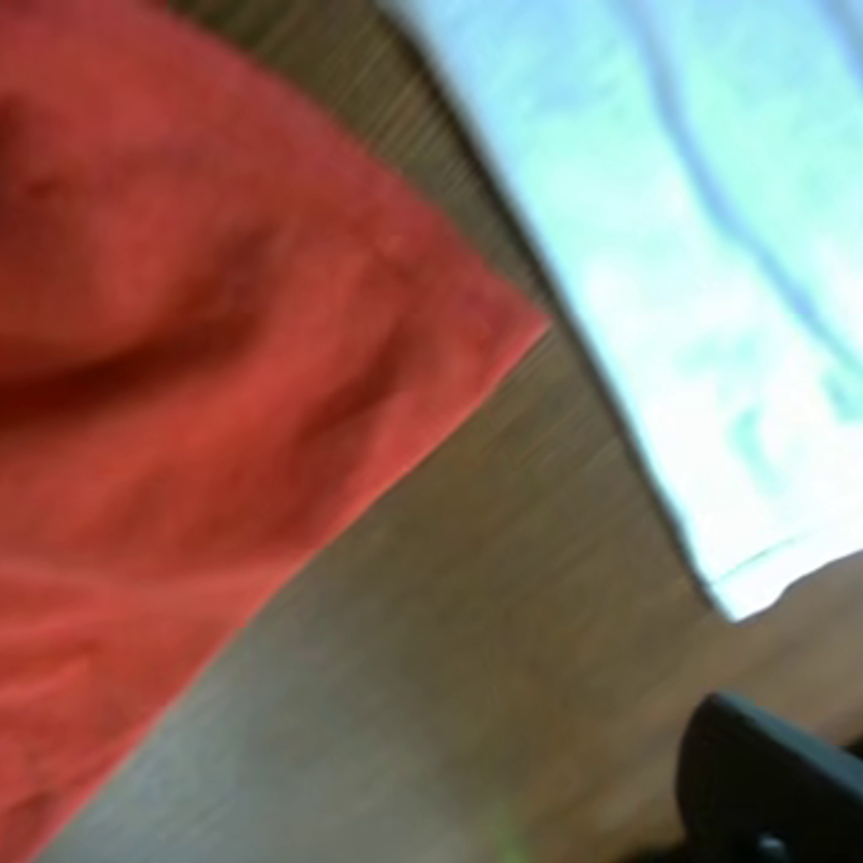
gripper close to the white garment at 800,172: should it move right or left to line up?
right

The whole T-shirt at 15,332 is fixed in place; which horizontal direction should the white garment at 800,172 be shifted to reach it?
left

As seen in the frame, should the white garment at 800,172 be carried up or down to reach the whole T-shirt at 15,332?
down

